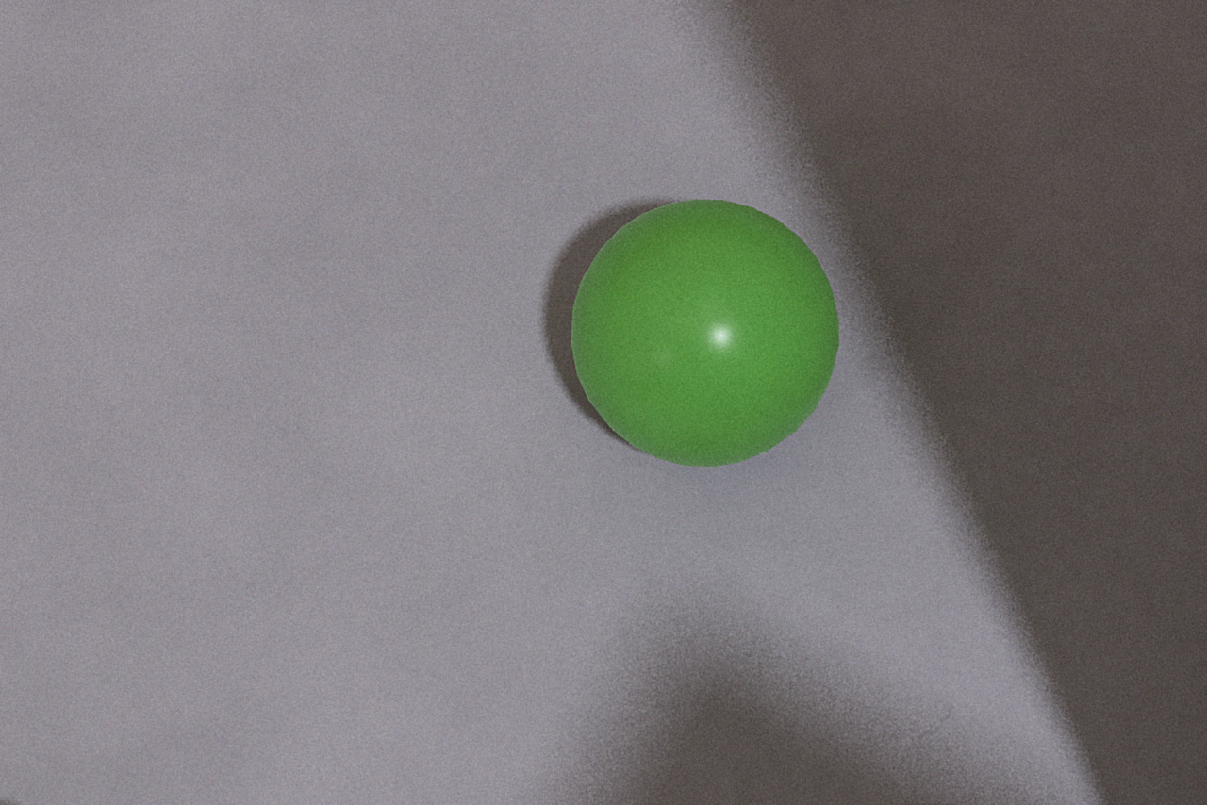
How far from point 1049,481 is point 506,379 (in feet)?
0.28

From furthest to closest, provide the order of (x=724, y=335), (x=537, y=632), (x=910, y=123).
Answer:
(x=910, y=123) → (x=537, y=632) → (x=724, y=335)

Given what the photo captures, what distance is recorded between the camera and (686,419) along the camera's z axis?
0.30 m

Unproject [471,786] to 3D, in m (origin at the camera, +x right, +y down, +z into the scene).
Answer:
(-0.019, 0.056, 0.310)

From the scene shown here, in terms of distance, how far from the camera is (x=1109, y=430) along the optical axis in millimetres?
330

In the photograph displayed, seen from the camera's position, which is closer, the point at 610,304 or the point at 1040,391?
the point at 610,304

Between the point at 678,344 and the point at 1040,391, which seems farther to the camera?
the point at 1040,391

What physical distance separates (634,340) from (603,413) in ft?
0.05

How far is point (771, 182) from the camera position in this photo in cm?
34.5

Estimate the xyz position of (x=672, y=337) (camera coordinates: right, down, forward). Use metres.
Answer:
(0.010, -0.009, 0.295)

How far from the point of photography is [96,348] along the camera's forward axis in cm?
33.4

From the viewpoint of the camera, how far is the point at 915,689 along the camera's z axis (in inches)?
12.41

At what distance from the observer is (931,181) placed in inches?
13.59

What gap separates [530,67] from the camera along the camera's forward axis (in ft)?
1.16

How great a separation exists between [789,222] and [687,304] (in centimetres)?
5.4

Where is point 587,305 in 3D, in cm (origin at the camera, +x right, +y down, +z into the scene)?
(-0.2, -1.4, 30.5)

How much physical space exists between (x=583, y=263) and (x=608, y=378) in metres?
0.04

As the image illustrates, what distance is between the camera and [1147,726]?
1.029ft

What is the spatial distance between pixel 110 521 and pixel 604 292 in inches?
3.39

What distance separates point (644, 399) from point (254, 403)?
0.224 ft

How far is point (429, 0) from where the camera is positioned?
35.7 cm

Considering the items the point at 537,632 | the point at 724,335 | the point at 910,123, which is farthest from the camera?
the point at 910,123

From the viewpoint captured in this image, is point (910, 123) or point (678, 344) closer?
point (678, 344)
